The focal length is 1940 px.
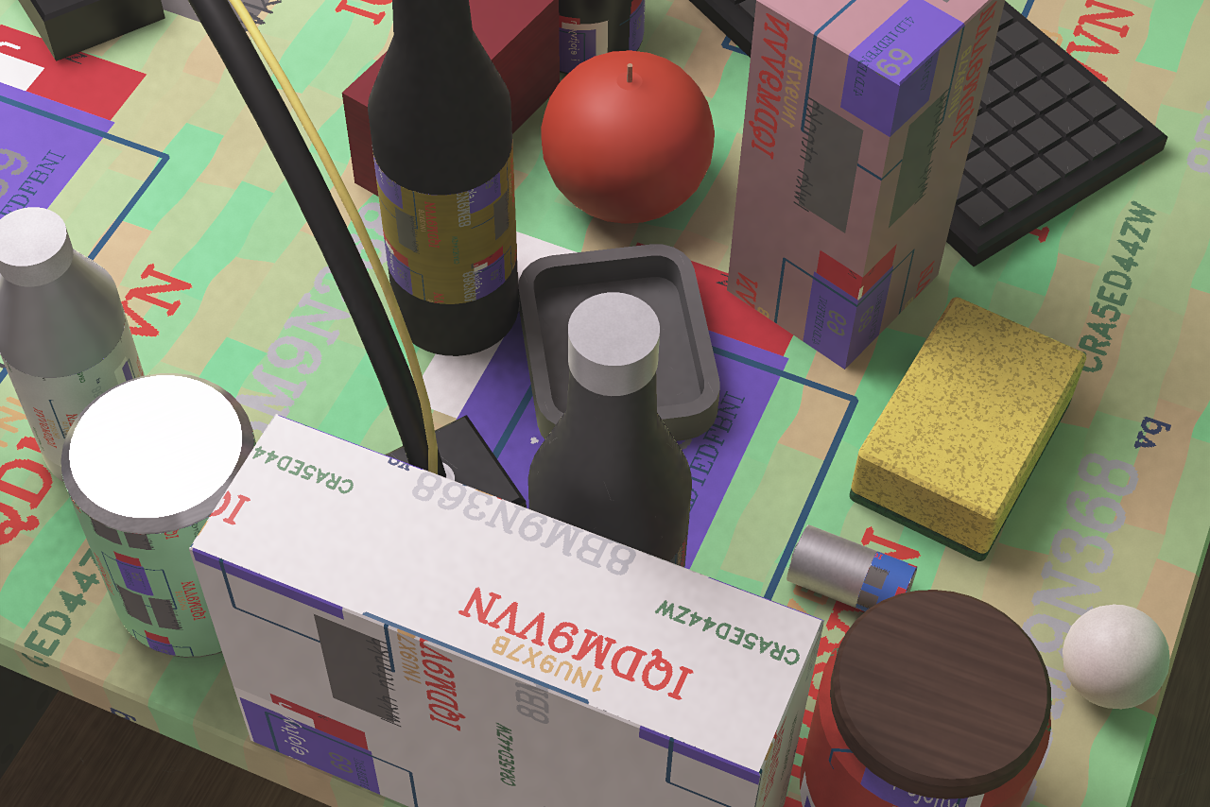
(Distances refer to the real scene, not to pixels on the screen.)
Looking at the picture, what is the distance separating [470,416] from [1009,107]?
0.321m

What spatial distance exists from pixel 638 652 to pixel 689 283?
0.985ft

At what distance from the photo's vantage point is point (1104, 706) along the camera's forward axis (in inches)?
31.36

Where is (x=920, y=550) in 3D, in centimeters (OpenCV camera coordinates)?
(13.9, 6.5, 85.5)

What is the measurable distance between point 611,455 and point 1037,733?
0.185m

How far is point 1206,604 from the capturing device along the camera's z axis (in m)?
1.754

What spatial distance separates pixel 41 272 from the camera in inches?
29.95

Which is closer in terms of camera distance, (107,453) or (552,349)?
(107,453)

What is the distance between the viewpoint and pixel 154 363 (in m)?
0.907

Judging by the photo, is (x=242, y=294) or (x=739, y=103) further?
(x=739, y=103)

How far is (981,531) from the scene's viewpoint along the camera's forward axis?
32.76 inches

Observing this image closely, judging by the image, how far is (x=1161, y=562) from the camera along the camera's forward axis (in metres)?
0.853

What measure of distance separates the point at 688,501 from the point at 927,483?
165 millimetres

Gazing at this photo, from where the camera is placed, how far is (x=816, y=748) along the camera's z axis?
735 millimetres

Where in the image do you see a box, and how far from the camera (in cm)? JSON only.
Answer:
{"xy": [488, 643], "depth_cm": 65.0}

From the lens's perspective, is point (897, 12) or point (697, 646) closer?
point (697, 646)

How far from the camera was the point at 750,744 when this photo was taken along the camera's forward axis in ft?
2.070

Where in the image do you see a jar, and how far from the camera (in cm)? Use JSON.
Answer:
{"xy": [928, 709], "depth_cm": 69.9}

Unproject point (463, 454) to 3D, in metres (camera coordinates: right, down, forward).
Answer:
(-0.059, 0.021, 0.818)
